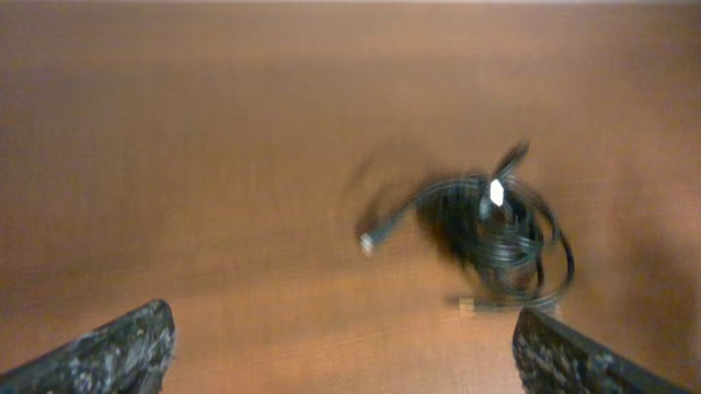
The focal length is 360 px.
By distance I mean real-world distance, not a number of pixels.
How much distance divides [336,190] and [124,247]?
0.19 meters

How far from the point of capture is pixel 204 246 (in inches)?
12.20

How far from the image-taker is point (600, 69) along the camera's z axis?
0.53 meters

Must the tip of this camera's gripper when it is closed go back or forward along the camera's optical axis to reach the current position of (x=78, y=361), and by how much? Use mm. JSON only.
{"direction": "back", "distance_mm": 33}

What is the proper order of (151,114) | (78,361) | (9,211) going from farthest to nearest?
(151,114) > (9,211) > (78,361)

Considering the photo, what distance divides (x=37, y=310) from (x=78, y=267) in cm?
3.8

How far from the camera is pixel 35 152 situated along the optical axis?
0.33 metres

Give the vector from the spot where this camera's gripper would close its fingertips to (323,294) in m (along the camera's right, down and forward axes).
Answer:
(-0.023, 0.049, 0.208)

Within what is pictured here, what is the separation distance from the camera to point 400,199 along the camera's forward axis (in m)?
0.36

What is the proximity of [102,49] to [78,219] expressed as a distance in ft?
0.73

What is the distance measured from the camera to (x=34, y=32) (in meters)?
0.41

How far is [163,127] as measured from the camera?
0.37 metres

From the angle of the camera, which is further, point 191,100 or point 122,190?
point 191,100

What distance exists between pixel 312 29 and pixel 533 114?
0.31 meters

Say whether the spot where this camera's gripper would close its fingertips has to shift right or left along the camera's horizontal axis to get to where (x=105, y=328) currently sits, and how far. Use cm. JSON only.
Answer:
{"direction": "left", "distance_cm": 5.1}

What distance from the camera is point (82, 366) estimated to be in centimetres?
6.2

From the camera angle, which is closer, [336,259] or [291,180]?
[336,259]

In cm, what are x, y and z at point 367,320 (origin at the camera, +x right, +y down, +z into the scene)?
(1.3, 10.2, 29.8)

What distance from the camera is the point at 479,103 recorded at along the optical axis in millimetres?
454

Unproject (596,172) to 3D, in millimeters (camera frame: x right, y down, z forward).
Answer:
(293, -31, 423)

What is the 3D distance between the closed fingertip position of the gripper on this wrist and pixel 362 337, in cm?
21.1

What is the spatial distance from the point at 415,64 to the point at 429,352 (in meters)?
0.36

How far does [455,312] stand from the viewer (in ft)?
1.02

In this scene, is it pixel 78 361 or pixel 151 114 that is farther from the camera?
pixel 151 114

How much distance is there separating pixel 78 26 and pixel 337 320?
458 mm

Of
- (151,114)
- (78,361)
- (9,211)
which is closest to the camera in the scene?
(78,361)

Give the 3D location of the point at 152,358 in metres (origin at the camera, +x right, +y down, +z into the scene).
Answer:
(-0.048, 0.038, 0.084)
